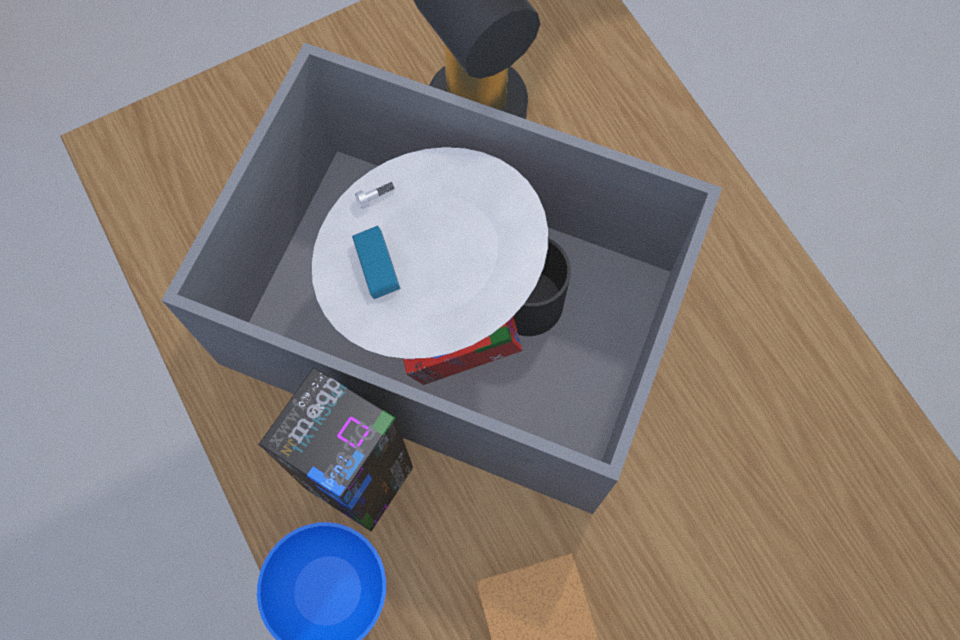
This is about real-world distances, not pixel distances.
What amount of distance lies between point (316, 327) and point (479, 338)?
0.758 feet

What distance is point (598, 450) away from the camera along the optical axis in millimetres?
869

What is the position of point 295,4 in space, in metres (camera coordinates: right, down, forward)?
(-0.406, -0.694, 2.075)

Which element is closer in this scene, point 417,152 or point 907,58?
point 417,152

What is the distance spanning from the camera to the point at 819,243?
6.151 feet

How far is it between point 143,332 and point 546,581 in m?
1.252

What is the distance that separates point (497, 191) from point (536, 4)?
0.337 m

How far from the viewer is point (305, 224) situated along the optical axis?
0.948 m

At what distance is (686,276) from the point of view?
2.452 feet

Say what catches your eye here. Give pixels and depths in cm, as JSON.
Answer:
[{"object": "plate", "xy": [437, 250], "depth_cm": 80.2}, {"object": "bolt", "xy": [373, 194], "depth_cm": 82.2}]

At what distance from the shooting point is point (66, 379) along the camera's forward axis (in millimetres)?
1786

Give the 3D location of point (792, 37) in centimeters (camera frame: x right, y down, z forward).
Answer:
(67.6, -61.1, 204.0)

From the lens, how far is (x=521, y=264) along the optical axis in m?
0.769

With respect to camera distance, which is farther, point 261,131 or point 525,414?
point 525,414

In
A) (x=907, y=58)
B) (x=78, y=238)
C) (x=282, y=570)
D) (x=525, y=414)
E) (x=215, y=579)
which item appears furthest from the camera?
(x=907, y=58)

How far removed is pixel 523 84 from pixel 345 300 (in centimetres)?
32.8

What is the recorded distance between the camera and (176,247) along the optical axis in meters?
0.944

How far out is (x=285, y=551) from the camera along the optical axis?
820 mm
